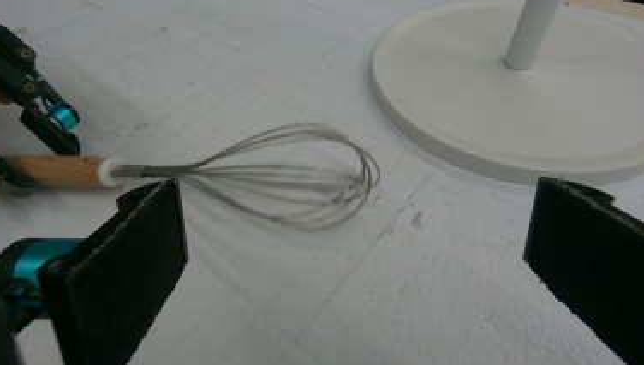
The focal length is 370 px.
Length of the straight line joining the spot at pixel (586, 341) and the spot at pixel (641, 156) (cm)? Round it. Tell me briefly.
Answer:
Best guess: 12 cm.
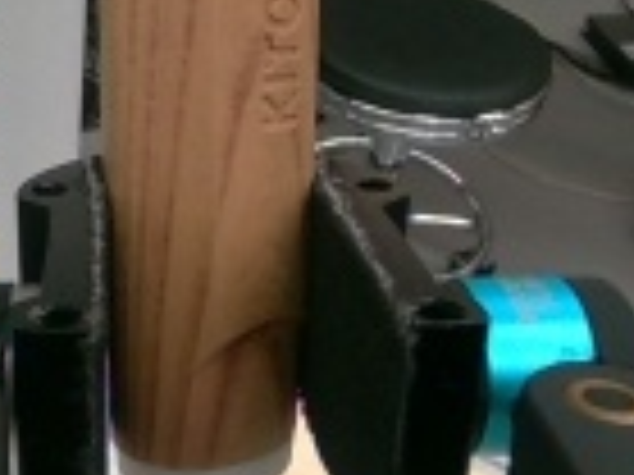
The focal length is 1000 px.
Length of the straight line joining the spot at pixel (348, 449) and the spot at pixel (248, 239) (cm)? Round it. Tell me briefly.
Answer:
Best guess: 2 cm.
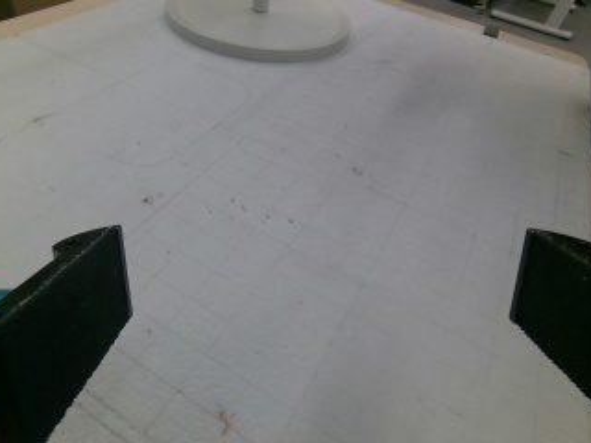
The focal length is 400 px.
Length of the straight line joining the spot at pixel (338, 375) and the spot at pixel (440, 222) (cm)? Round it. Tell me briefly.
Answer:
Best guess: 14 cm.
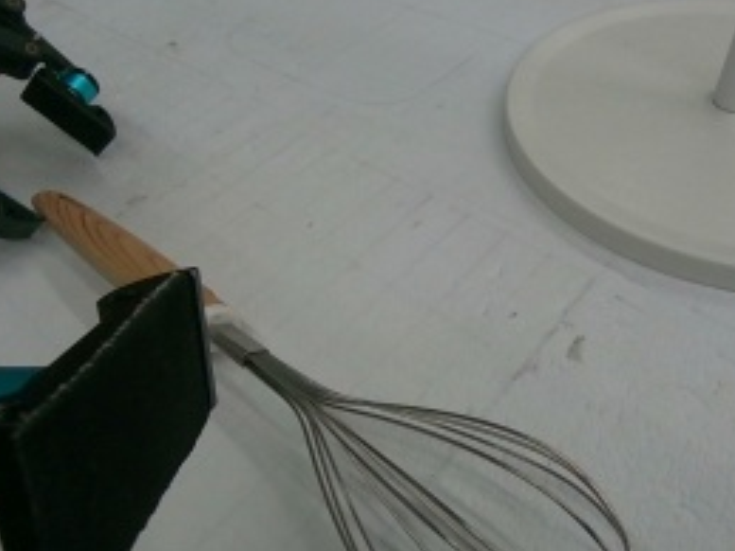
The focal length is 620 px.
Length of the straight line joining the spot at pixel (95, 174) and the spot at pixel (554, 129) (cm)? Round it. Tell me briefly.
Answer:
Best guess: 21 cm.
